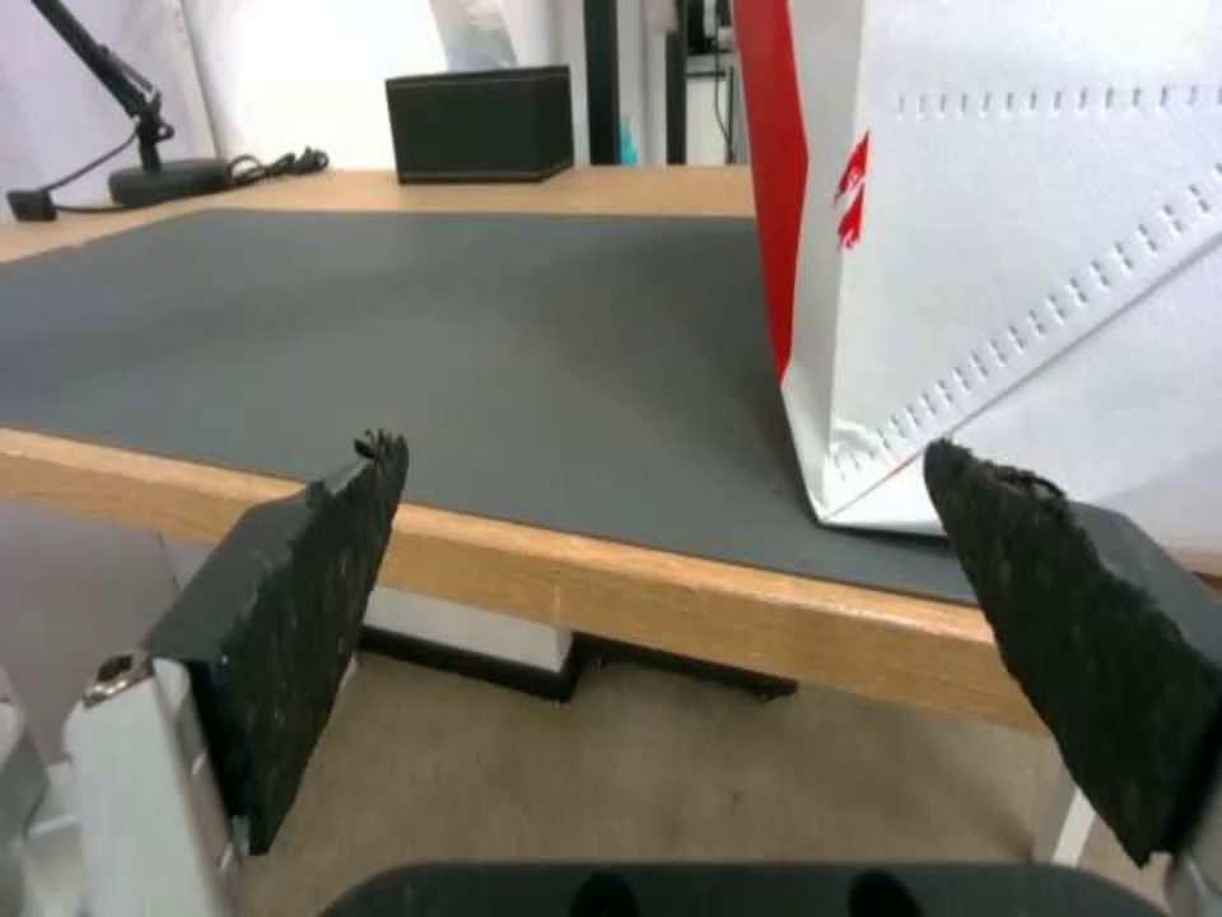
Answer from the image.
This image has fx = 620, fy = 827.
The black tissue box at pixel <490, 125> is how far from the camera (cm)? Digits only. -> 73.7
